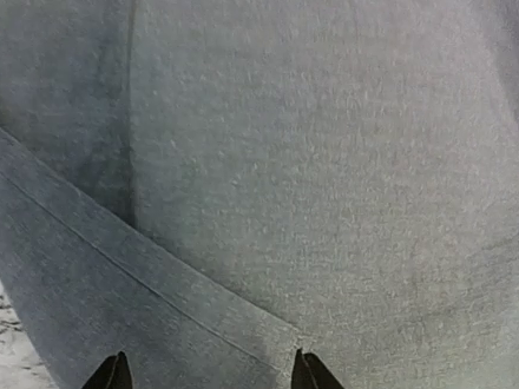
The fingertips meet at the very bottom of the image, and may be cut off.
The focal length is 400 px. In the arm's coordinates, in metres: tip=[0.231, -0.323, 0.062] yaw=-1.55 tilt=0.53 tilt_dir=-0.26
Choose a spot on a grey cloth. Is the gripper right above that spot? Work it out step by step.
Grey cloth: pixel (262, 113)
Spot straight below the gripper: (192, 325)
Gap right in the picture ~ 0.030 m
Gap up in the picture ~ 0.078 m
Picture right, in the arm's axes = (cos(yaw), sin(yaw)) = (cos(-1.55), sin(-1.55)) = (0.021, -1.000)
Picture up, in the arm's axes = (-sin(yaw), cos(yaw)) = (1.000, 0.021)
Move = gap right * picture right + gap up * picture up = 0.030 * (0.021, -1.000) + 0.078 * (1.000, 0.021) = (0.079, -0.028) m
Target = tip + move = (0.231, -0.323) + (0.079, -0.028) = (0.310, -0.351) m
Distance to move = sqrt(0.079**2 + (-0.028)**2) = 0.084 m
Lined up (within 0.02 m)? 0.084 >= 0.02, so no
